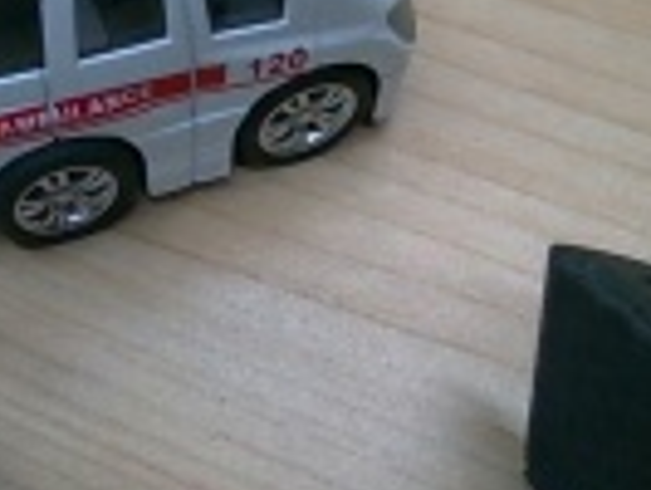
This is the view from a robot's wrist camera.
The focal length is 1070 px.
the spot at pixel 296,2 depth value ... 10.6 centimeters
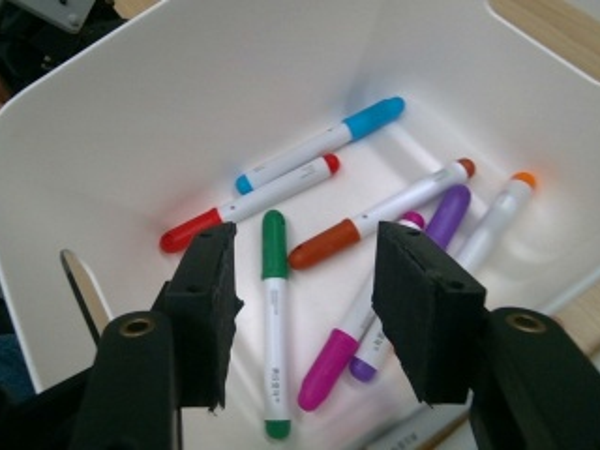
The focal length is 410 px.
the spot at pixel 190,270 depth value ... 7.9 centimeters
